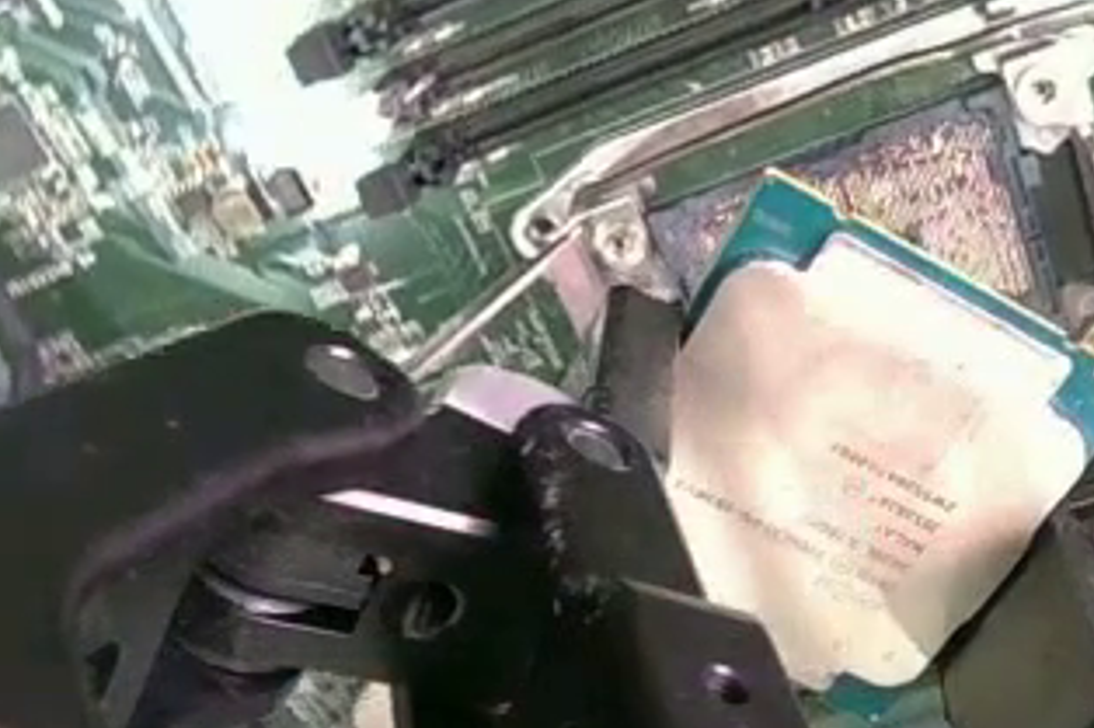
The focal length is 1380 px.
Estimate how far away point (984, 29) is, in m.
0.210
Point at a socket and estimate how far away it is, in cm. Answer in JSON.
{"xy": [931, 182], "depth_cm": 22.0}
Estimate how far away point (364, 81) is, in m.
0.209
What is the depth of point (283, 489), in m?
0.093
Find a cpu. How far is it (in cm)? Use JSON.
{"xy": [862, 458], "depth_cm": 14.2}
